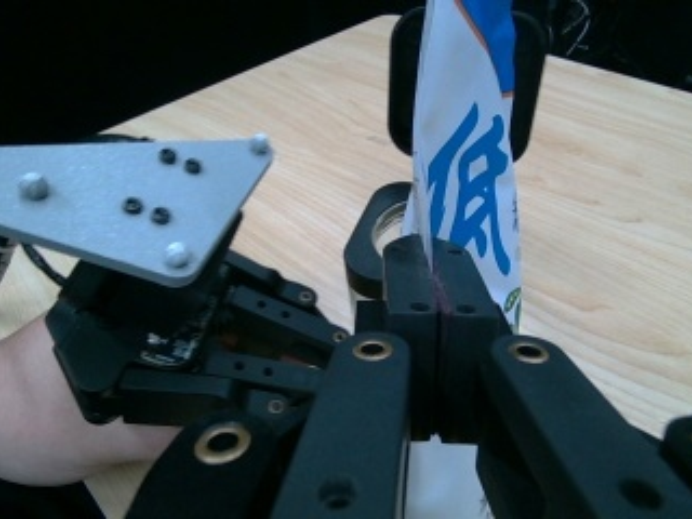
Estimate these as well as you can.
**Question:** Distance of the surface at (621, 83) from the lens?
**Answer:** 484 mm

**Question:** closer one? the surface at (241, 228) / the surface at (132, 33)
**Answer:** The surface at (241, 228)

**Question:** does the surface at (327, 158) sit further than 200 mm away from the lens
**Answer:** Yes

